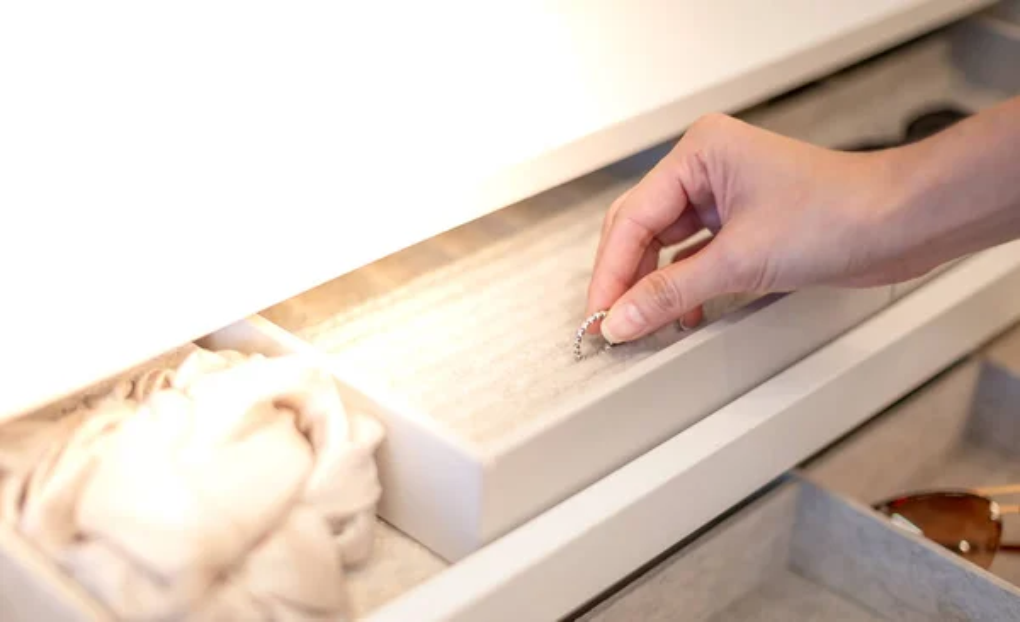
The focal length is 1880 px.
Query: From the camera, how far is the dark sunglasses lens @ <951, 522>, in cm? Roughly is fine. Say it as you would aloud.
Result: eighty centimetres
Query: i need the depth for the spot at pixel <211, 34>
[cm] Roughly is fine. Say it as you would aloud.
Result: sixty-nine centimetres
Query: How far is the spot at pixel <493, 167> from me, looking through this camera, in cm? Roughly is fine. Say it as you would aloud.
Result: seventy-four centimetres
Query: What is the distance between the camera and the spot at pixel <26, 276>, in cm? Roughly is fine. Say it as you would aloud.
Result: sixty-four centimetres
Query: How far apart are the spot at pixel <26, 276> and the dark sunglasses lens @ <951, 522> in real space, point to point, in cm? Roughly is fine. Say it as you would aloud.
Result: forty centimetres
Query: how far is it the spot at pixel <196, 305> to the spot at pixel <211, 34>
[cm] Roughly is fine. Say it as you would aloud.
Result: ten centimetres
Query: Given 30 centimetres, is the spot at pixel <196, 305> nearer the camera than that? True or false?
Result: false
